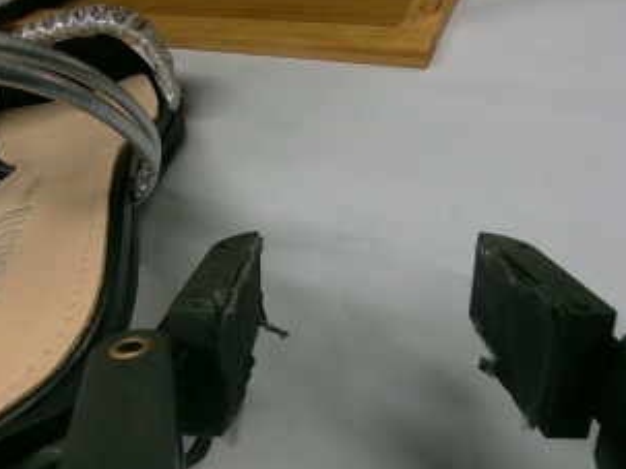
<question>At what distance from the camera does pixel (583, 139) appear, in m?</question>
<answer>about 0.166 meters</answer>
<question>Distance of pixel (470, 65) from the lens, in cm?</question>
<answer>about 20.8 centimeters</answer>
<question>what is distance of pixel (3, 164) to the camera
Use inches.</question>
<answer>about 7.3 inches</answer>
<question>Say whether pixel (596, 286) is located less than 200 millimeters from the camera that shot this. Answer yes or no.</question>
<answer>yes</answer>
